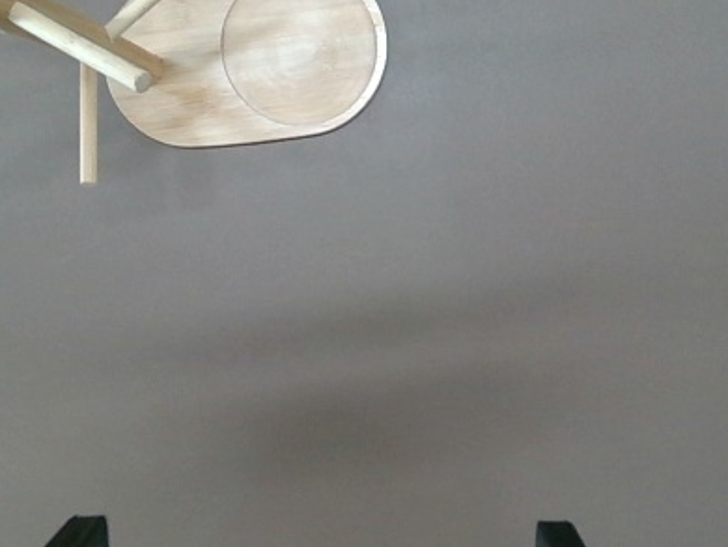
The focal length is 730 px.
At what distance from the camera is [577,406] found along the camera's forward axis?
1.984 ft

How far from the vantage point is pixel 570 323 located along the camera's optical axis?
595 mm

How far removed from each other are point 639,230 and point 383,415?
0.259 meters

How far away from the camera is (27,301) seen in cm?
59.3

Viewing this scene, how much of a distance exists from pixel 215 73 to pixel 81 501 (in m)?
0.375

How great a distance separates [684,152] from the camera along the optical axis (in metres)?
0.574

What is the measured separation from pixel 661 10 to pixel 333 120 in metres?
0.272

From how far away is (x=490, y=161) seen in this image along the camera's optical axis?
57.5 cm

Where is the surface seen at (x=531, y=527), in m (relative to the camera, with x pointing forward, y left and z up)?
(0.621, -0.143, -0.217)

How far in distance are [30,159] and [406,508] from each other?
16.59 inches

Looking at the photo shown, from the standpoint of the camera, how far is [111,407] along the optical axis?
0.606m

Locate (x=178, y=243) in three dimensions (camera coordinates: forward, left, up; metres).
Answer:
(0.586, 0.150, 0.024)

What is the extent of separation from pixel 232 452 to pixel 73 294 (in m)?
0.185

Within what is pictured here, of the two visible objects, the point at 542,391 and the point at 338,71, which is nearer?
the point at 338,71

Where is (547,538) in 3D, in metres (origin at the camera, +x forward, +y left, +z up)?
(0.147, -0.037, -0.054)

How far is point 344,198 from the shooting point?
580mm

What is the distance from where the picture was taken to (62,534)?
141 mm

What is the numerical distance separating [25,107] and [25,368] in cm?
21.3

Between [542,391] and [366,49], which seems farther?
[542,391]

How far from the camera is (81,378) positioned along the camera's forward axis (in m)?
0.602
